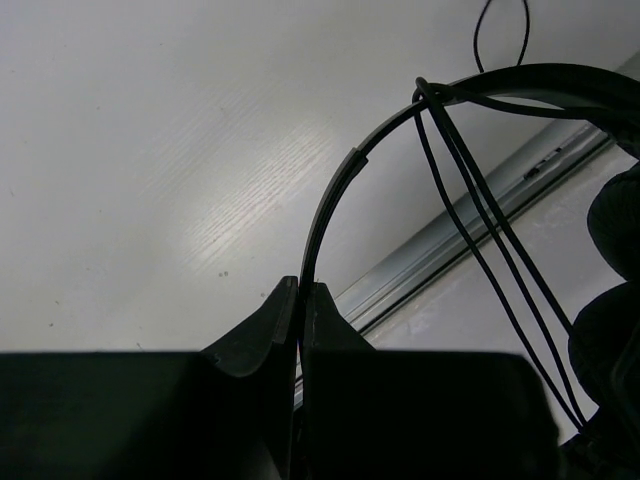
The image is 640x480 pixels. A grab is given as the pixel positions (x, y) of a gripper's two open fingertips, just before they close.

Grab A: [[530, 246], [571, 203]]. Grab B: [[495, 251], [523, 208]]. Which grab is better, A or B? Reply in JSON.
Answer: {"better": "B", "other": "misses"}

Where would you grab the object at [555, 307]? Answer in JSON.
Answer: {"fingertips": [[495, 260], [531, 218]]}

